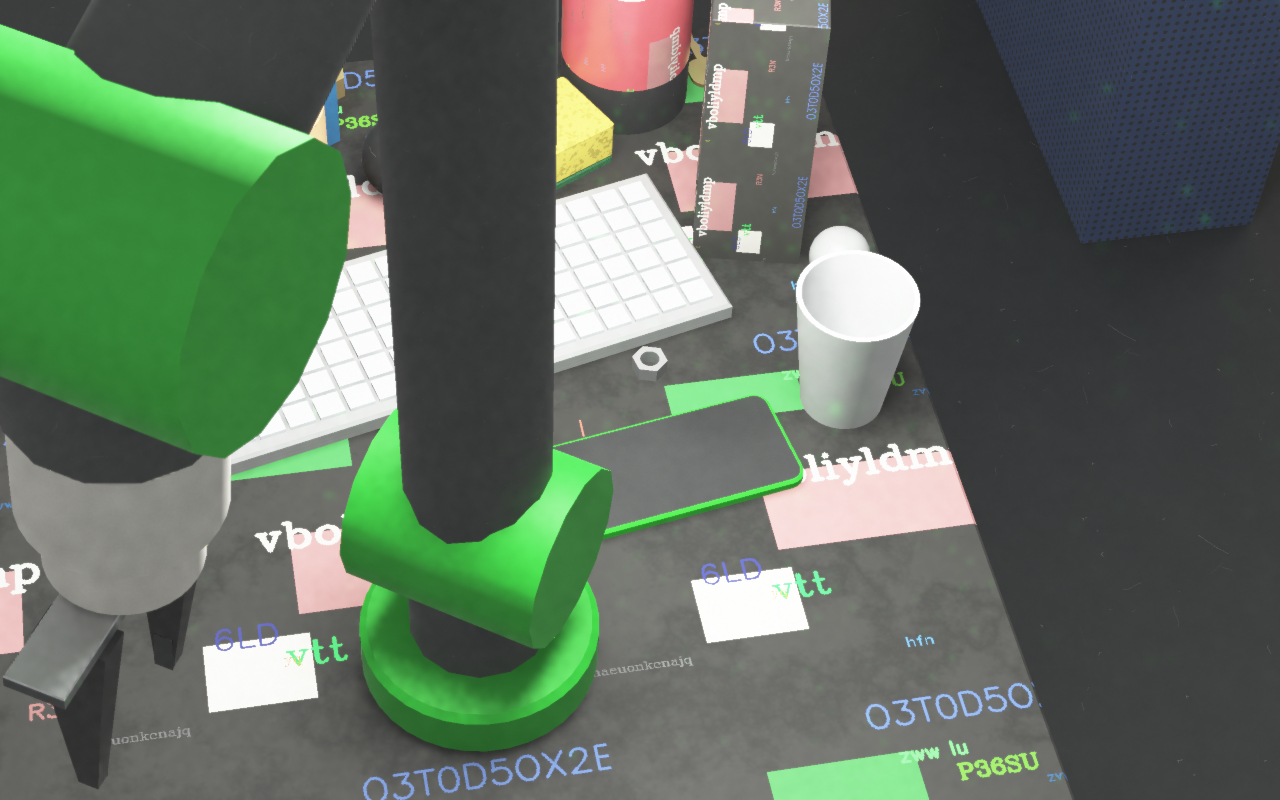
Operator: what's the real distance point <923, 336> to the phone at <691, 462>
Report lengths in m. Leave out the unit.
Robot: 1.36
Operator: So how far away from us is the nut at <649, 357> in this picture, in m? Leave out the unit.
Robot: 1.50
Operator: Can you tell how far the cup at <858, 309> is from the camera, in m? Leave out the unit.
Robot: 1.48
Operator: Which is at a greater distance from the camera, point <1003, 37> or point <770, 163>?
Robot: point <1003, 37>
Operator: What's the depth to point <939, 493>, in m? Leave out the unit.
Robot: 1.45
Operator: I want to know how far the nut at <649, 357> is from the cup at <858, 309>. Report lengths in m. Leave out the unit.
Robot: 0.13
